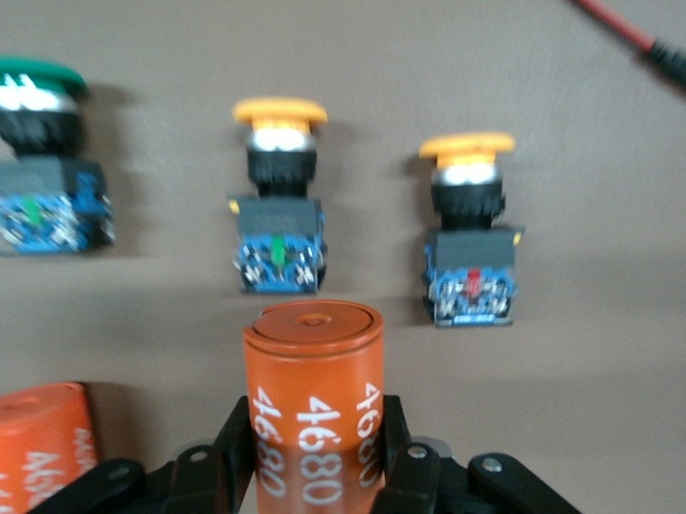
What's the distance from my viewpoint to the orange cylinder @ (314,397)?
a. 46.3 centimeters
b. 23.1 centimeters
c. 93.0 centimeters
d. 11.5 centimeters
d.
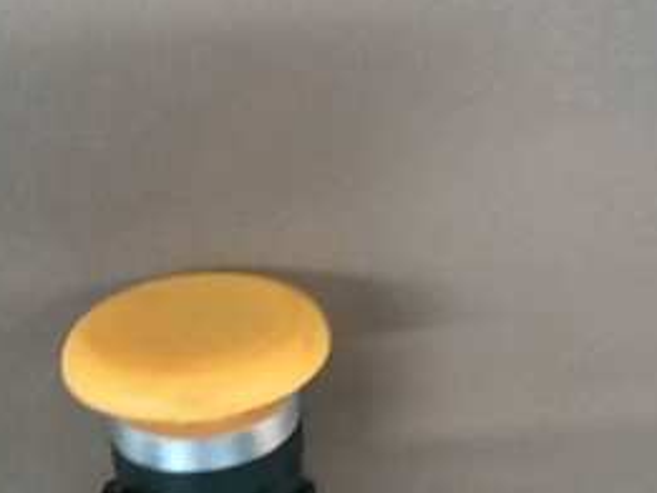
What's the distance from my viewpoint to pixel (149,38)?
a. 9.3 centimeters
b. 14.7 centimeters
b.
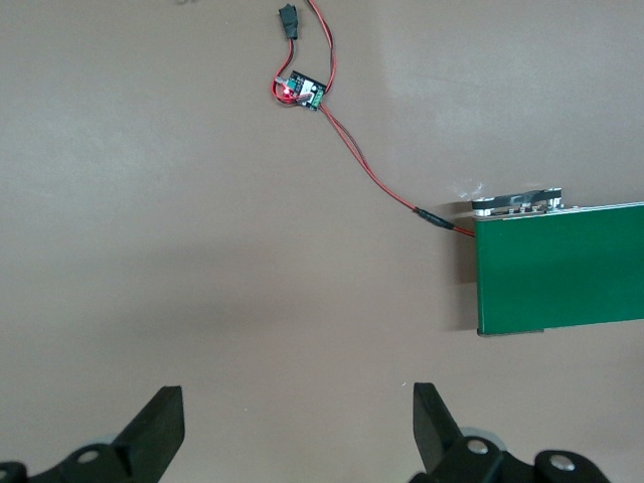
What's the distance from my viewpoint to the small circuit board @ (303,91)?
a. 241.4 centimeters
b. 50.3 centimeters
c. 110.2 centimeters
b.
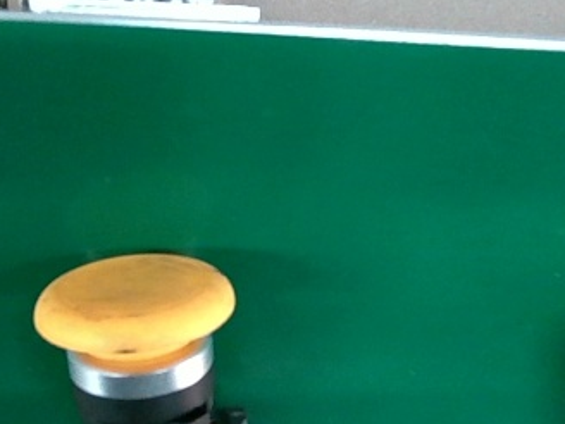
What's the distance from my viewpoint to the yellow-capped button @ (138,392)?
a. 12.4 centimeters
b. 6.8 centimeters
a.
